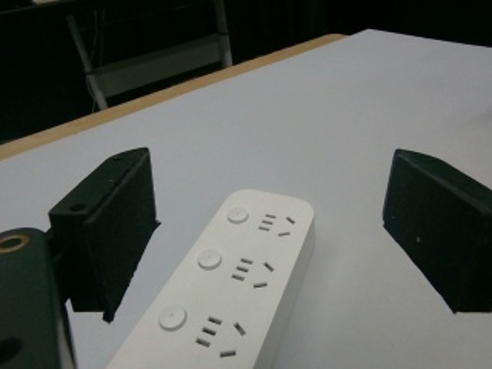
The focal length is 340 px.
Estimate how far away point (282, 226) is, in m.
0.232
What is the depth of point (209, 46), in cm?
172.1
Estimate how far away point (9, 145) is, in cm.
49.9
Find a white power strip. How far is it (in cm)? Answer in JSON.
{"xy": [211, 326], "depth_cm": 17.8}
